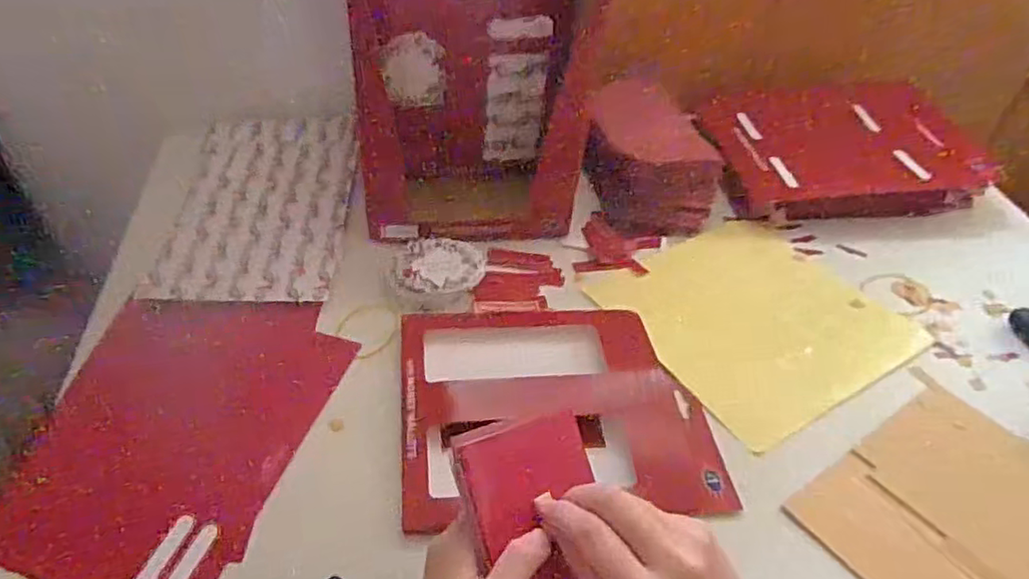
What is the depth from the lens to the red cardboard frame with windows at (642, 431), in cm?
49.2
